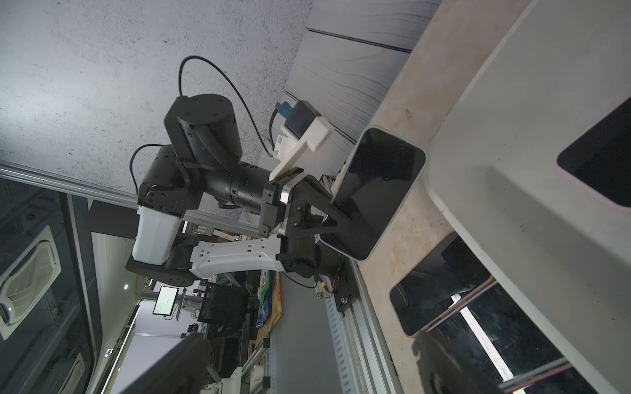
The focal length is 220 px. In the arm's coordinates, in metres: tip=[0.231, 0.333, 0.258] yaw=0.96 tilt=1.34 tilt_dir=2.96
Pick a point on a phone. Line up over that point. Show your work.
Phone: pixel (386, 164)
Where the gripper would land: (556, 361)
Error right in the image ≈ -0.015 m
Error up in the image ≈ 0.164 m
Image right, in the arm's axes = (cos(yaw), sin(yaw)) = (cos(0.96), sin(0.96)) = (0.574, 0.819)
Image up, in the arm's axes = (-sin(yaw), cos(yaw)) = (-0.819, 0.574)
Move = error right × image right + error up × image up = -0.015 × (0.574, 0.819) + 0.164 × (-0.819, 0.574) = (-0.143, 0.082) m
New position = tip + move = (0.231, 0.333) + (-0.143, 0.082) = (0.088, 0.415) m
Length of the move = √((-0.143)² + 0.082²) = 0.165 m
Lined up before moving (within 0.02 m)? 0.165 ≥ 0.02, so no
